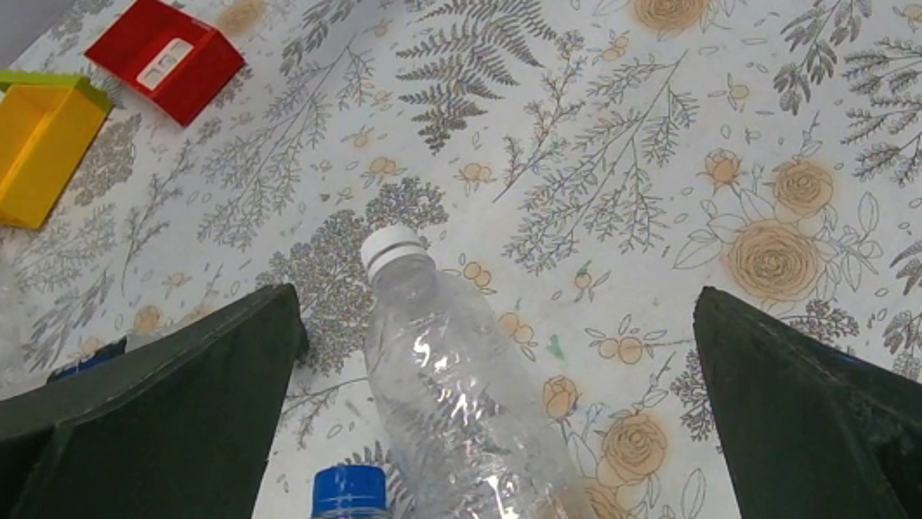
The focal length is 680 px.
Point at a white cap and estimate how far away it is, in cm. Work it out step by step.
Position in the image: (391, 242)
Opposite edges: (362, 261), (417, 235)
Apparent size = √((417 − 362)² + (261 − 235)²) = 61 px
Physical size ≈ 2.9 cm
Distance from the camera = focal length × physical size ÷ apparent size = 680 × 2.9 ÷ 61 = 32.3 cm
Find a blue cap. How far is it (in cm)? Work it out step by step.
Position in the image: (349, 485)
Opposite edges: (314, 492), (384, 483)
Apparent size = √((384 − 314)² + (492 − 483)²) = 71 px
Physical size ≈ 2.8 cm
Distance from the camera = focal length × physical size ÷ apparent size = 680 × 2.8 ÷ 71 = 26.8 cm
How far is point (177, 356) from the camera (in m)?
0.101
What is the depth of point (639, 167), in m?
0.355
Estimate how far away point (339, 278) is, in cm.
37.4
